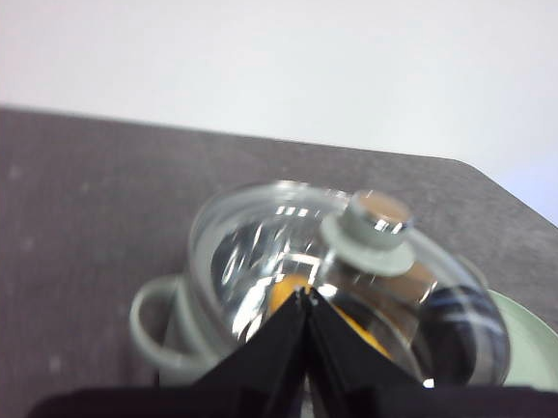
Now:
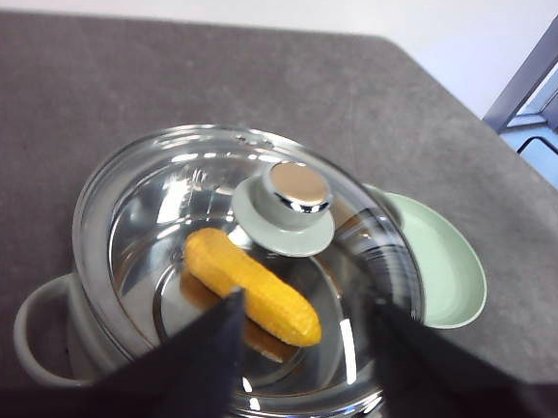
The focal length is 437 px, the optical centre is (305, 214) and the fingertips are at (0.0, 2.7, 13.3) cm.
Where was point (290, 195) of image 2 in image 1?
[376, 211]
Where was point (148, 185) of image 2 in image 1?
[248, 229]
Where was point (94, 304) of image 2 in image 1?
[199, 289]
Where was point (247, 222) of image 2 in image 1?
[337, 240]
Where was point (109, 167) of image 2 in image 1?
[217, 204]
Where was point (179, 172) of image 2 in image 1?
[275, 227]
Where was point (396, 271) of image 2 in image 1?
[479, 329]
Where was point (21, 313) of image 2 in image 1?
[137, 301]
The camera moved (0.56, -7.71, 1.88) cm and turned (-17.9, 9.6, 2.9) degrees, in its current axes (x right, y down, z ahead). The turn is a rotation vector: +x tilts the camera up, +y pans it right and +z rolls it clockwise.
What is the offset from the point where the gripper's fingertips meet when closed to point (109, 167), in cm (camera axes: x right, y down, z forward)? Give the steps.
Match in image 1: (217, 204)
Lens distortion: small
With the camera's turn undone = (217, 204) rotated by (17.9, -9.6, -2.9) degrees = (125, 64)
Parallax in y = 64 − 167 = -103 px
Pixels from centre = 64 − 214 = -150 px
Depth = (focal length × move down − pixels from centre × move ahead) ÷ parallax = (437 × (-7.71) − (-150) × 1.88) ÷ (-103) = (-3369.27 − (-282)) ÷ (-103) = -3087.27 ÷ (-103) = 30.0 cm
Right of the camera ≈ -13.3 cm
Down from the camera ≈ -3.2 cm
From the fingertips = (right, down, depth) − fingertips = (-13.3, -3.2, 30.0) − (0.0, 2.7, 13.3) = (-13.3, -5.9, 16.7) cm
Between the fingers? no
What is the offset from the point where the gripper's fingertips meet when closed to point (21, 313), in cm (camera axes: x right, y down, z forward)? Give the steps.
Match in image 1: (137, 301)
Lens distortion: small
With the camera's turn undone = (137, 301) rotated by (17.9, -9.6, -2.9) degrees = (51, 175)
Parallax in y = 175 − 313 = -138 px
Pixels from centre = 175 − 214 = -39 px
Depth = (focal length × move down − pixels from centre × move ahead) ÷ parallax = (437 × (-7.71) − (-39) × 1.88) ÷ (-138) = (-3369.27 − (-73.32)) ÷ (-138) = -3295.95 ÷ (-138) = 23.9 cm
Right of the camera = (x − centre x) × depth ÷ focal length = (21 − 305) × 23.9 ÷ 437 = -15.5 cm
Down from the camera = (y − centre y) × depth ÷ focal length = (313 − 214) × 23.9 ÷ 437 = 5.4 cm
From the fingertips = (right, down, depth) − fingertips = (-15.5, 5.4, 23.9) − (0.0, 2.7, 13.3) = (-15.5, 2.7, 10.6) cm
Between the fingers? no
